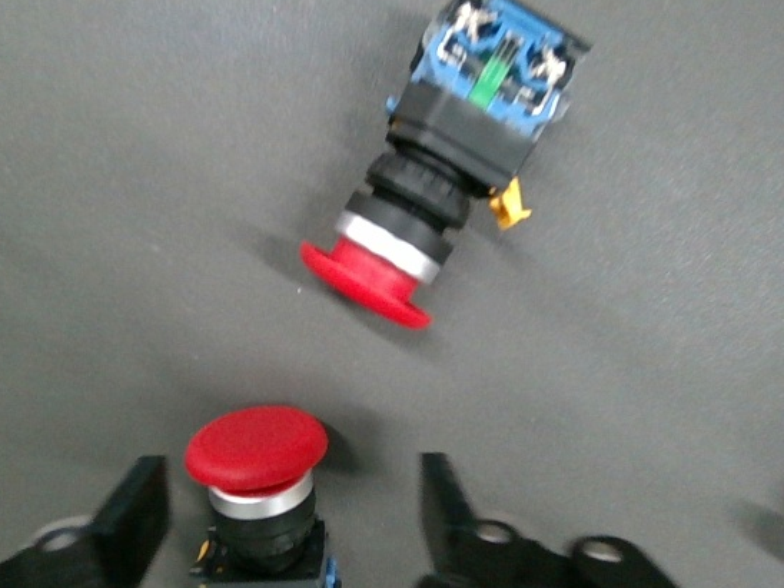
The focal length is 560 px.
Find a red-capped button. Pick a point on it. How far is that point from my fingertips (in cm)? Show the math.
Where the fingertips would meet: pixel (295, 500), depth ~ 16.4 cm
Red-capped button: pixel (255, 449), depth ~ 14.6 cm
Ahead = object depth - fingertip depth = 14.6 - 16.4 = -1.8 cm
Right of the fingertips ~ -1.0 cm
Down from the fingertips ~ -2.0 cm
Straight-line distance = sqrt(ahead**2 + right**2 + down**2) = sqrt((-1.8)**2 + (-1.0)**2 + (-2.0)**2) = 2.9 cm
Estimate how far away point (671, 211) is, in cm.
15.7
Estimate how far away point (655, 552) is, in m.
0.174
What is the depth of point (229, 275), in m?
0.166
